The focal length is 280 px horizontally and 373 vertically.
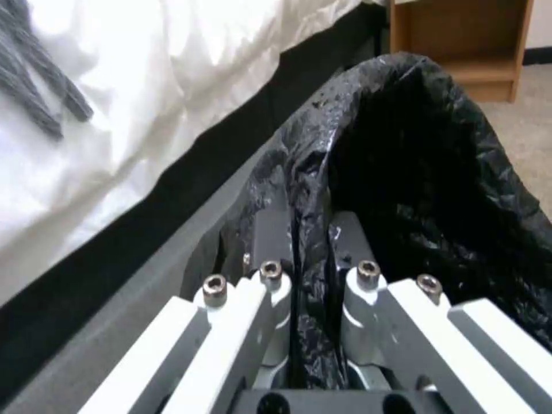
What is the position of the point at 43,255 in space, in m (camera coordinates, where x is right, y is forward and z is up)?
(-0.224, 0.267, -0.036)

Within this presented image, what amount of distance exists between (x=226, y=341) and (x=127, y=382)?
2.2 cm

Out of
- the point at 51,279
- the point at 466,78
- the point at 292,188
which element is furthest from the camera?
the point at 466,78

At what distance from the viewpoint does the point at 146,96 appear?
1.042ft

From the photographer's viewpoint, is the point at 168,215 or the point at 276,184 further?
the point at 168,215

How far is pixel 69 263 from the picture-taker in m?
0.308

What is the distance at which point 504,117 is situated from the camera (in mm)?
880

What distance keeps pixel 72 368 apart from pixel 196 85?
0.302 metres

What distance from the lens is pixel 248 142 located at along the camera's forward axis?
0.553 m

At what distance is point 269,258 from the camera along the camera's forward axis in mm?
95

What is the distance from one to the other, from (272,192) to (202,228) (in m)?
0.341

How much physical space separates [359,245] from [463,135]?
0.320 feet

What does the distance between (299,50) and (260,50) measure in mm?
235

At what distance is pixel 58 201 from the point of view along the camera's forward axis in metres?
0.263

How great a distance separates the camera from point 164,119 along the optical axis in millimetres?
347

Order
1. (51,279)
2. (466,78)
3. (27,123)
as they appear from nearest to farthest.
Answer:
(27,123)
(51,279)
(466,78)

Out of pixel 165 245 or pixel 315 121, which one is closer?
pixel 315 121

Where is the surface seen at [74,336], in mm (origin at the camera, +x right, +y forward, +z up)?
(-240, 331, -117)

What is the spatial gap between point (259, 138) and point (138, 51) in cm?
29.9

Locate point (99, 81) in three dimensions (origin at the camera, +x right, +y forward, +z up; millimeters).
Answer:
(-179, 282, 94)

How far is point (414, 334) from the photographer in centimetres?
6.8

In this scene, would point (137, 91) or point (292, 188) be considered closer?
point (292, 188)

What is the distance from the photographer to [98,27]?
0.277 meters
